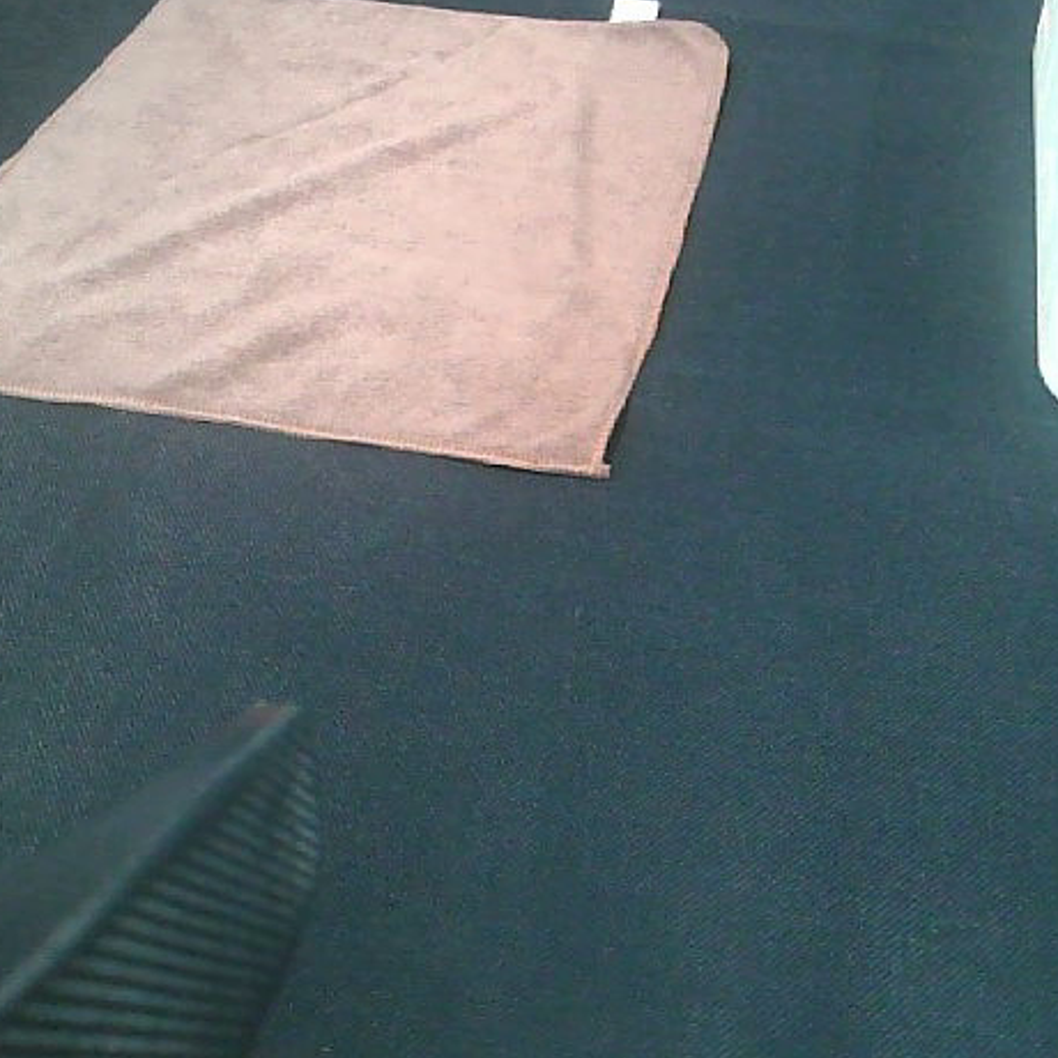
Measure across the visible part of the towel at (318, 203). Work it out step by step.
True span ≈ 33.1 cm
Edge pixels: (10, 160), (677, 254)
Apparent span = √((677 − 10)² + (254 − 160)²) = 674 px
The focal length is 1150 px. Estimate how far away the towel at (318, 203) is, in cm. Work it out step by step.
Depth = focal length × true span ÷ apparent span = 1150 × 33.1 ÷ 674 = 56.5 cm
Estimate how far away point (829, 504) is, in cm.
45.5
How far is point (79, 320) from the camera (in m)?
0.500
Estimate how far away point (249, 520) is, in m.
0.439
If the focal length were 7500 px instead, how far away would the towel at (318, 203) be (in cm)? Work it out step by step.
Depth = focal length × true span ÷ apparent span = 7500 × 33.1 ÷ 674 = 368.3 cm
